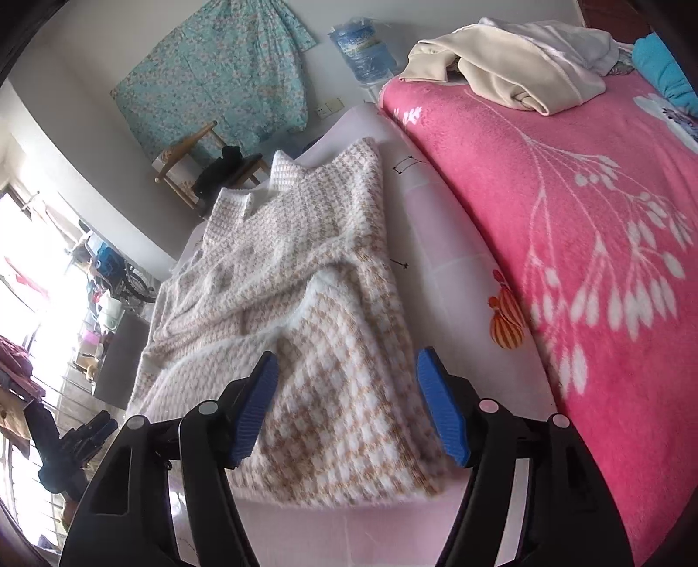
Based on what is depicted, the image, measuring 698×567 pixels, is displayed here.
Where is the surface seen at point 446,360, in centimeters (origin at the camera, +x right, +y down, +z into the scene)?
(6.0, 4.2, 14.9)

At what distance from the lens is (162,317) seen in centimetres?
37.9

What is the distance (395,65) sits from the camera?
3.573 feet

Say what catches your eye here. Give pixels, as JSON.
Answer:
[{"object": "pink floral blanket", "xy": [589, 218]}]

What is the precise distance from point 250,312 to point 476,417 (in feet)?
0.805

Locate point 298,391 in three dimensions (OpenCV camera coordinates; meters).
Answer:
(-0.030, 0.065, 0.161)

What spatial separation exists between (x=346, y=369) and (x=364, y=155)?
9.65 inches

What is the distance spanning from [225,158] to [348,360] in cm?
132.4

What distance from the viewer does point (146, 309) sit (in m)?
1.690

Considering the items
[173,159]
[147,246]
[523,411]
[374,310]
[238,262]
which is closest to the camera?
[523,411]

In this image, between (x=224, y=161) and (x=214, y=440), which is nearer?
(x=214, y=440)

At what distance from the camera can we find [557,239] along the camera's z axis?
0.131m

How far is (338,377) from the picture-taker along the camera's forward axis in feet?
0.510

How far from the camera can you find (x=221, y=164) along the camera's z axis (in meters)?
1.106

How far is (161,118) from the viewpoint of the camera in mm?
1166

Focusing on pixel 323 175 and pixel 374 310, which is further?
pixel 323 175

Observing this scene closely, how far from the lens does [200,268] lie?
0.384 metres
